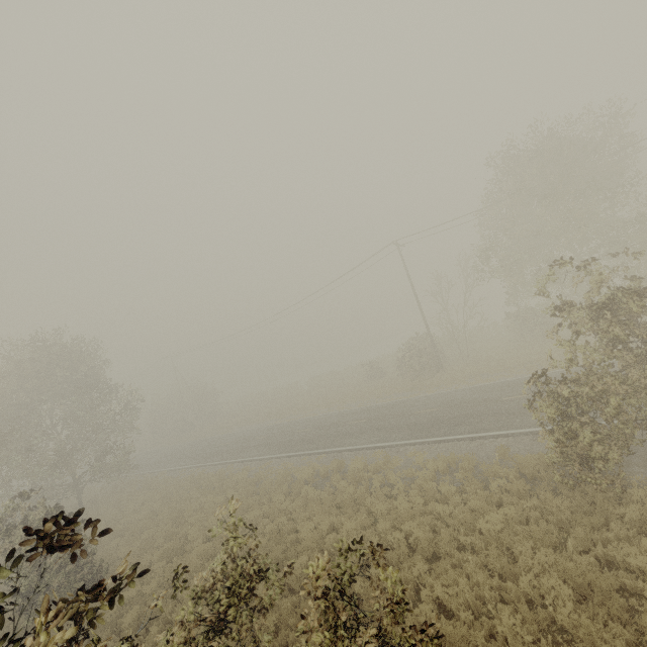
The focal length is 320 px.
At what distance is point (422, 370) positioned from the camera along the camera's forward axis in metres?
27.8

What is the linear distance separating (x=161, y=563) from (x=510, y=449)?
562 inches

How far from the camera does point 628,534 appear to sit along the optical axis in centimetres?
729

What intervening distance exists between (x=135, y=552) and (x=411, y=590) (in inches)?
543

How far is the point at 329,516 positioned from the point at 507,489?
6.39m

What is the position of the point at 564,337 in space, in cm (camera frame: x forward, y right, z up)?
(2389, 1781, -101)

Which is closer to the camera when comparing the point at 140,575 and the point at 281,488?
the point at 140,575

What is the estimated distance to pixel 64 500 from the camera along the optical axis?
3170 centimetres

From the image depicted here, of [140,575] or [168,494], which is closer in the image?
[140,575]

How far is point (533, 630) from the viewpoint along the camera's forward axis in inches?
241

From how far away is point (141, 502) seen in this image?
2277 cm

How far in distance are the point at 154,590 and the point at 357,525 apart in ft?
26.4

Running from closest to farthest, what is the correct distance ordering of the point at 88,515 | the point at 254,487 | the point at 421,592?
the point at 421,592 → the point at 254,487 → the point at 88,515

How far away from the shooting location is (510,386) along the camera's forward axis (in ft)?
59.8

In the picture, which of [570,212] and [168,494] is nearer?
[570,212]

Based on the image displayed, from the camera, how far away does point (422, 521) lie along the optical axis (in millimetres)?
10016

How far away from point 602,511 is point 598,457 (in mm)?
1266

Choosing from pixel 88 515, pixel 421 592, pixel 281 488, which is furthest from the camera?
pixel 88 515

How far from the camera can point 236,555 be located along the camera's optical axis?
5480mm

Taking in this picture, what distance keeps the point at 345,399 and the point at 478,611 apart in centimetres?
2278

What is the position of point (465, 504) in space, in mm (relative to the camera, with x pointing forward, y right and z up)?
(10578, 4644, -5934)

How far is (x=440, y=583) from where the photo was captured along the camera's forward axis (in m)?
7.74

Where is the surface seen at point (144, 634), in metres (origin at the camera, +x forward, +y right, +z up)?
(9.82, -5.45, -9.44)
